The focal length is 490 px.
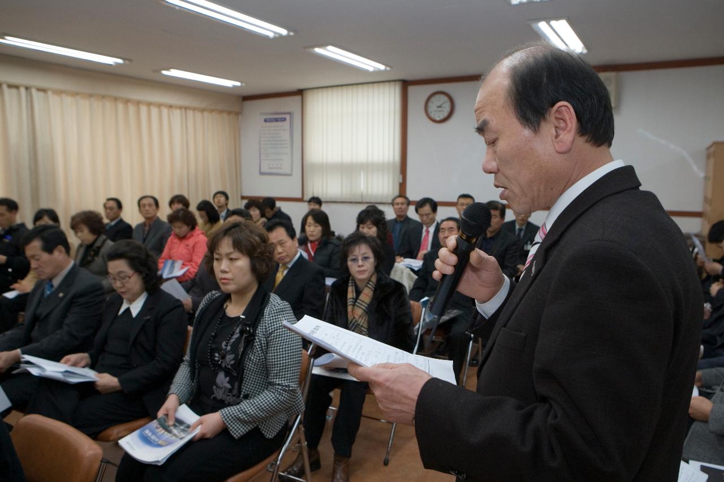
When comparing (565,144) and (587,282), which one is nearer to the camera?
(587,282)

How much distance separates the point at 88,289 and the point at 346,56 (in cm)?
469

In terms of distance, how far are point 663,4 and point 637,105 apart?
8.66 feet

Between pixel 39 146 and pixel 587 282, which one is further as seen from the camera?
pixel 39 146

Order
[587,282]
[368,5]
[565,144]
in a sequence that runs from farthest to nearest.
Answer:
[368,5] > [565,144] > [587,282]

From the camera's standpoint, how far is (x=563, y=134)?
844 mm

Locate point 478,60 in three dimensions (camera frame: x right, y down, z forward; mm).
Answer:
(1535, -2391, 6480)

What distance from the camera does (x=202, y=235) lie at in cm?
532

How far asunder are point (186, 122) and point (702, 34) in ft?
25.5

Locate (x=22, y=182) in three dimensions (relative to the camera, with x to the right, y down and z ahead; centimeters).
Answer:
(-476, -83, 688)

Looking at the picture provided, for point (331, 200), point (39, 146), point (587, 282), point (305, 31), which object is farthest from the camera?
point (331, 200)

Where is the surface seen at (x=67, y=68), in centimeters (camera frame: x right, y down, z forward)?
(-430, -251, 715)

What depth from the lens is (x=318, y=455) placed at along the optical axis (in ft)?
9.65

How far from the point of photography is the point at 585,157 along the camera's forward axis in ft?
2.83

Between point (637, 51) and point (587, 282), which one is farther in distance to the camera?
point (637, 51)

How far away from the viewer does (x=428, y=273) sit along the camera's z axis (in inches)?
183

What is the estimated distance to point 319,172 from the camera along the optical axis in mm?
9016

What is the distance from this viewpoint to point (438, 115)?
783 cm

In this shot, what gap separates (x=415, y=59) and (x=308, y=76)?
6.52 feet

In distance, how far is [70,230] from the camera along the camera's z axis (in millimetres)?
7375

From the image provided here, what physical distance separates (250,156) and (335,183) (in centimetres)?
216

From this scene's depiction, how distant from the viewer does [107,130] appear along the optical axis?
25.8 feet

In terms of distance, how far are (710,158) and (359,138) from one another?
5046mm
